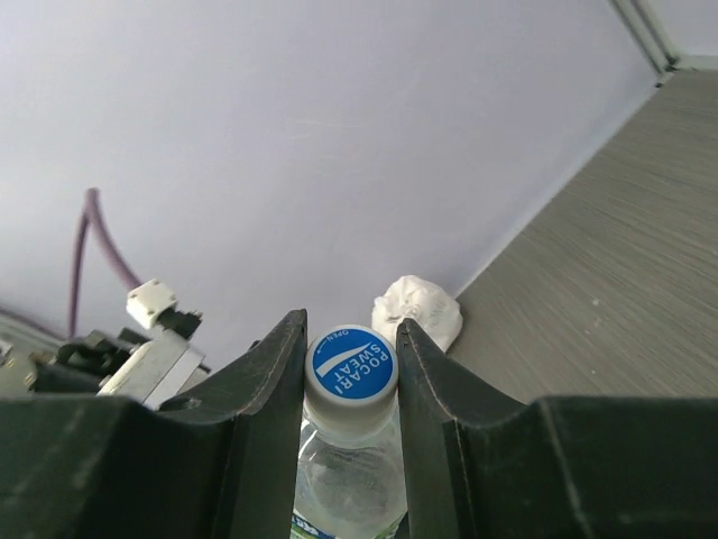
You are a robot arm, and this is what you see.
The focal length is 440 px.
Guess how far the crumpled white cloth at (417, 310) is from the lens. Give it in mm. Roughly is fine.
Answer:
705 millimeters
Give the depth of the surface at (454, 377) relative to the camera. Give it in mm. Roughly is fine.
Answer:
89 millimeters
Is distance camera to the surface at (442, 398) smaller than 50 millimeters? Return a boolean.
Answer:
False
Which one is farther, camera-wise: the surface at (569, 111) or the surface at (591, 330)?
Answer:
The surface at (569, 111)
